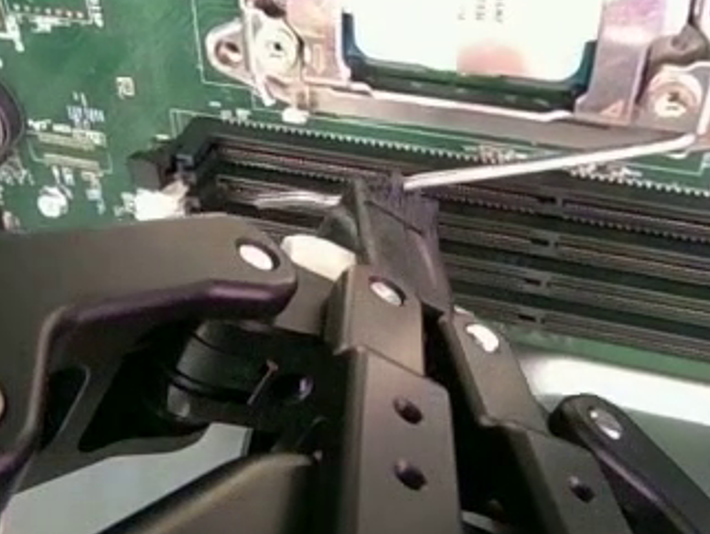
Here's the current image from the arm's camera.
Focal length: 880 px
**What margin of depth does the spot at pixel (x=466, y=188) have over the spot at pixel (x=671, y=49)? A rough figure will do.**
approx. 3 cm

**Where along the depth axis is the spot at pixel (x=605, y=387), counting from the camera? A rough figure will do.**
approx. 19 cm

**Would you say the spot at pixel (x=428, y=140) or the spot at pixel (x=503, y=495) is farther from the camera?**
the spot at pixel (x=428, y=140)

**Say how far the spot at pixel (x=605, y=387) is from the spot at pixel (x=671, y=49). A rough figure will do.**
approx. 8 cm

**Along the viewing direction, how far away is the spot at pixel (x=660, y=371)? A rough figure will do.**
approx. 19 cm

